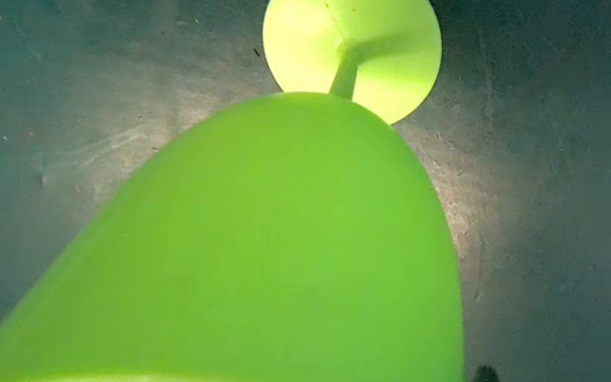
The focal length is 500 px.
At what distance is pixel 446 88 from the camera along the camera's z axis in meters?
0.22

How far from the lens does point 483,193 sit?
0.759 ft

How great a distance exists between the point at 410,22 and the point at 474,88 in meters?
0.04

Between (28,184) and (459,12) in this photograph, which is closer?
(459,12)

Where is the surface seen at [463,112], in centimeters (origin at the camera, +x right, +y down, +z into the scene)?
(7.2, -3.3, 21.9)

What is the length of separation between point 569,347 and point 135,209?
0.794 ft

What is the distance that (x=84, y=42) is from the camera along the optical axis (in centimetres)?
25.2

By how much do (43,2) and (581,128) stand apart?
0.24 m

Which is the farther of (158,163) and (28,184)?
(28,184)

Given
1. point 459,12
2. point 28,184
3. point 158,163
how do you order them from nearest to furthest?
point 158,163 → point 459,12 → point 28,184

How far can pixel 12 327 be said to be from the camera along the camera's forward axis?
79 millimetres

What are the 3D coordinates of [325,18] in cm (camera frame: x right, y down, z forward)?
(0.9, -6.6, 20.2)

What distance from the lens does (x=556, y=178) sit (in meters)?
0.22

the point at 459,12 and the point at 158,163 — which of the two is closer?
the point at 158,163

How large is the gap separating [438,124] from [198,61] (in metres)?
0.11

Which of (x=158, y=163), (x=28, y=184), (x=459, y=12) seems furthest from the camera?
(x=28, y=184)

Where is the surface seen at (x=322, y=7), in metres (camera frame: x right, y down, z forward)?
(0.008, -0.070, 0.200)

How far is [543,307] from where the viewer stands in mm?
245

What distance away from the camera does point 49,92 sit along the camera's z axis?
266 millimetres

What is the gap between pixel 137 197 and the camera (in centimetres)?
9.2

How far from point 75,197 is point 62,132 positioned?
0.100 ft

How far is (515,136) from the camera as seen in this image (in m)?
0.22
